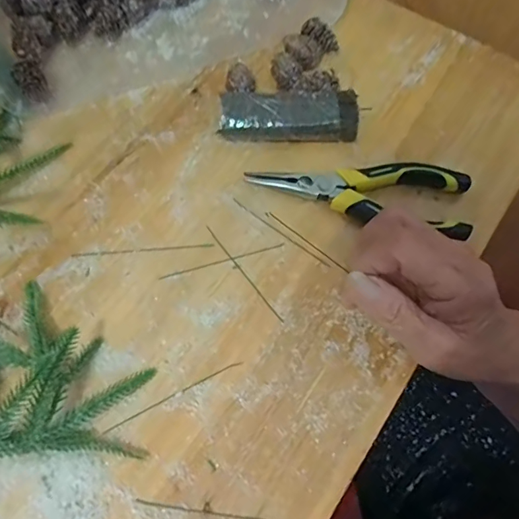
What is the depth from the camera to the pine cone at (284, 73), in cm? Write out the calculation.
Edges: (285, 52), (285, 91)
True span across the view ≈ 3.2 cm
Apparent span = 91 − 52 = 39 px
Focal length ≈ 460 px
Distance from the camera = focal length × true span ÷ apparent span = 460 × 3.2 ÷ 39 = 37.7 cm
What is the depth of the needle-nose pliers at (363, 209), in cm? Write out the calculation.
Edges: (244, 173), (472, 230)
True span across the view ≈ 17.3 cm
Apparent span = √((472 − 244)² + (230 − 173)²) = 235 px
Distance from the camera = focal length × true span ÷ apparent span = 460 × 17.3 ÷ 235 = 33.9 cm
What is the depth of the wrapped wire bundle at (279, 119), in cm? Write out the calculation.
Edges: (222, 115), (358, 115)
True span across the view ≈ 10.6 cm
Apparent span = 358 − 222 = 136 px
Distance from the camera = focal length × true span ÷ apparent span = 460 × 10.6 ÷ 136 = 35.9 cm
